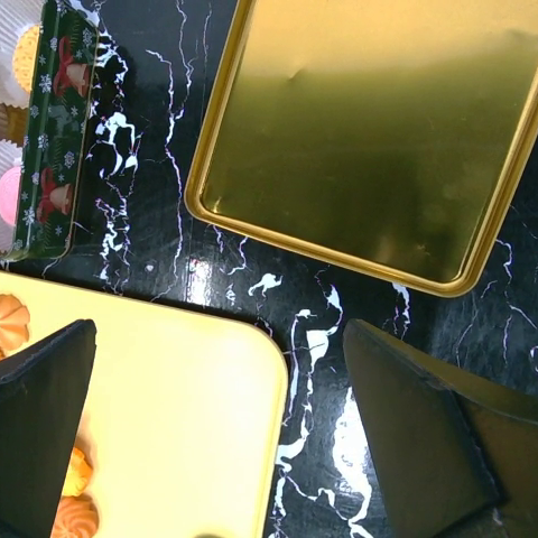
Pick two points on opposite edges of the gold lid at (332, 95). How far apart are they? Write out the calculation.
Actual size ≈ 18.1 cm
Opposite edges: (221, 62), (528, 154)
Size in the image = √((528 - 221)² + (154 - 62)²) = 320 px
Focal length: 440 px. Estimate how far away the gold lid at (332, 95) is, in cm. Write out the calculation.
Depth = focal length · actual size / size in the image = 440 · 18.1 / 320 = 24.9 cm
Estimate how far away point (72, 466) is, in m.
0.307
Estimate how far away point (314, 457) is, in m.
0.275
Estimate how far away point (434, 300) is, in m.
0.249
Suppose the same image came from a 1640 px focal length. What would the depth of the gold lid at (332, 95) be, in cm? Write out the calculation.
Depth = focal length · actual size / size in the image = 1640 · 18.1 / 320 = 92.8 cm
